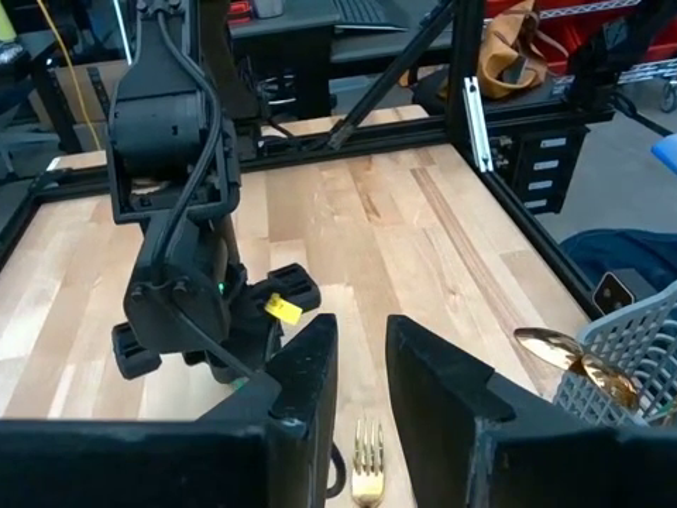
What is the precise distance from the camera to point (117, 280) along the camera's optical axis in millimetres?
583

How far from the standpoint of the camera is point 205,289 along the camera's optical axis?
0.260m

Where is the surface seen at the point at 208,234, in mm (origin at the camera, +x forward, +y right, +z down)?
(288, -84, -12)

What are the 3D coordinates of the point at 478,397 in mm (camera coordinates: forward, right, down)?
(66, 20, 21)

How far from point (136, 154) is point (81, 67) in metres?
3.380

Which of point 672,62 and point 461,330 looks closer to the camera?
point 461,330

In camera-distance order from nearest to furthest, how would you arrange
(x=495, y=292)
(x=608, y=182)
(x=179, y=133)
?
(x=179, y=133)
(x=495, y=292)
(x=608, y=182)

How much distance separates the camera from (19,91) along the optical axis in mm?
2586

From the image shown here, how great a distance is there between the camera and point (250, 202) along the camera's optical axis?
711 millimetres

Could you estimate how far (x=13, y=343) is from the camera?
507mm

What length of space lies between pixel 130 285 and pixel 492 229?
494mm

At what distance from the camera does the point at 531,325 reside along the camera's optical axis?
1.612 feet

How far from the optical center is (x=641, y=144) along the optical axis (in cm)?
234.4

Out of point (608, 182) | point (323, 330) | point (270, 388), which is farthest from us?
point (608, 182)

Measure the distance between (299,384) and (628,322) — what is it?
31.3 centimetres

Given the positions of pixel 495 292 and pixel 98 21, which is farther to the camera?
pixel 98 21

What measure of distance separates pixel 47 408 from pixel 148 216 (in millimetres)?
293

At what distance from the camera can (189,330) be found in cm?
27.0

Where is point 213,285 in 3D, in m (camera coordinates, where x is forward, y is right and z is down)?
(0.267, -0.074, 0.019)

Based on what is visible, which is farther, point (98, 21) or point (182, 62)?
point (98, 21)

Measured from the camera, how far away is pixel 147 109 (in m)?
0.285

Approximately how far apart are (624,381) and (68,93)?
3260 mm

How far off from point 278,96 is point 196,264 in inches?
36.37
